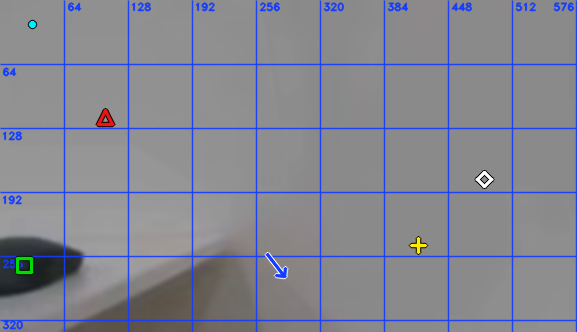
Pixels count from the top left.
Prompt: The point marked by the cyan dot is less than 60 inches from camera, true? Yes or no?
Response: Yes

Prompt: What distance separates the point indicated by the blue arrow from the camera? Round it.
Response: Roughly 28 inches from the viewpoint.

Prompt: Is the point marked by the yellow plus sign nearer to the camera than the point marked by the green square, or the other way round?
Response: Going with the point marked by the green square.

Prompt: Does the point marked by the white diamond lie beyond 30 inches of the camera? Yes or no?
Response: No

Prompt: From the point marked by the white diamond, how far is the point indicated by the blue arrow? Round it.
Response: About 10 inches apart.

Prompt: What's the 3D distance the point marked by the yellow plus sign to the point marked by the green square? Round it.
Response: Looks like 15 inches.

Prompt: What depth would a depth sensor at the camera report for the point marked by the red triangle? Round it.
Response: Its depth is about 29 inches.

